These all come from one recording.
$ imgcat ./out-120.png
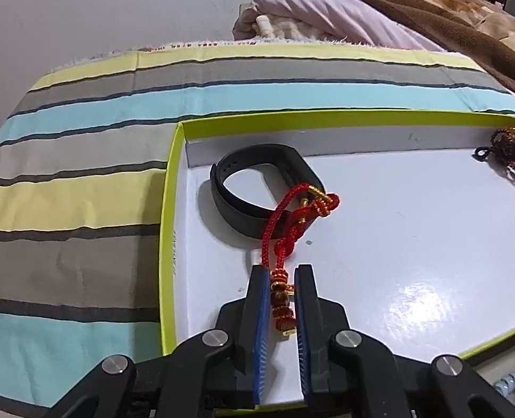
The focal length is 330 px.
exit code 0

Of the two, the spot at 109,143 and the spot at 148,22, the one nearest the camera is the spot at 109,143.
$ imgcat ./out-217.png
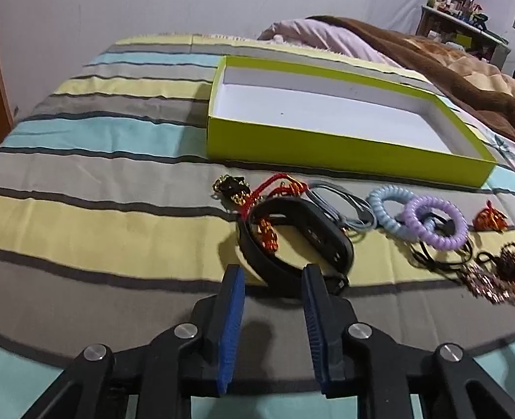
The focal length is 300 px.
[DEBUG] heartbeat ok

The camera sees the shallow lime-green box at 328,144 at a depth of 8.5 in.
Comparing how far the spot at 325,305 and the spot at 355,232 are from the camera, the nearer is the spot at 325,305.
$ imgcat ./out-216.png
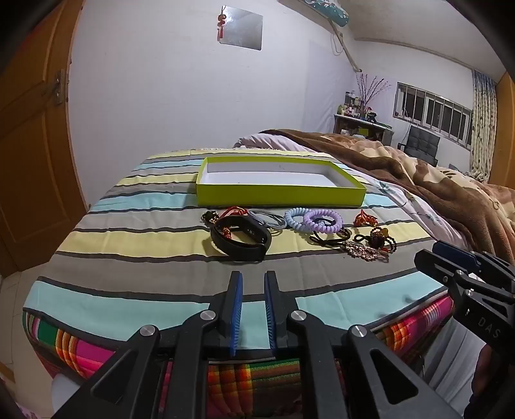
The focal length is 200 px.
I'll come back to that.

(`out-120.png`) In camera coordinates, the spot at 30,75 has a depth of 33.9 in.
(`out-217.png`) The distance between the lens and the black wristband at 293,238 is 7.2 in.
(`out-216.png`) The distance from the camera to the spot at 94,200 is 41.1 in.
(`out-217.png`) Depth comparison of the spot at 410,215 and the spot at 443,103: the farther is the spot at 443,103.
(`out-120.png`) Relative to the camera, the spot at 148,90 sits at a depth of 10.7 in.
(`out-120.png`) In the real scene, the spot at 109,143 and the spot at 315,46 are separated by 10.0 in, point to point.
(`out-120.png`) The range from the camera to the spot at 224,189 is 6.7 in.
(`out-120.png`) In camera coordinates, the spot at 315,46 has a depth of 13.4 in.
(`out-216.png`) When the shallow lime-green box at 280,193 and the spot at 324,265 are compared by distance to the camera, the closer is the spot at 324,265.
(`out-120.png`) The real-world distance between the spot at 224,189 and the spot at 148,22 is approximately 45.2 in.
